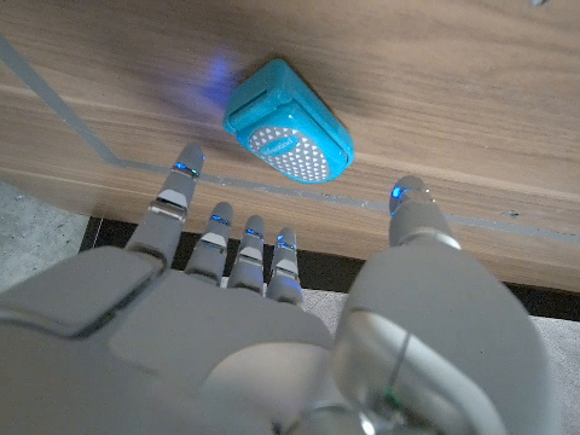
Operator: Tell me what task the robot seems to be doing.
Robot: Reaching for an object on a table
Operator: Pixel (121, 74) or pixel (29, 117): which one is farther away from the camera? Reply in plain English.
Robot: Of the pair pixel (121, 74) and pixel (29, 117), the one farther out is pixel (29, 117).
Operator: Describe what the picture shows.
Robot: A grey robotic hand with glowing blue lights on its fingers is held over the edge of a wood-grain surface, near a small teal object with a dotted patch.
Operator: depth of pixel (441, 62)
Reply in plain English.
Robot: Judging by eye, pixel (441, 62) is 5.3 inches from the camera.
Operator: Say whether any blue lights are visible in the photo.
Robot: Yes, there are.
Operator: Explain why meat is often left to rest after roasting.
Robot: Resting lets the juices settle back into the meat, so it stays moister when sliced.
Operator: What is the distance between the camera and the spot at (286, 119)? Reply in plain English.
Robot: The spot at (286, 119) has a depth from the camera of 5.7 inches.
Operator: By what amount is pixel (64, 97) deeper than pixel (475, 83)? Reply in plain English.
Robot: The additional distance from the camera to pixel (64, 97), beyond pixel (475, 83), is 2.6 inches.
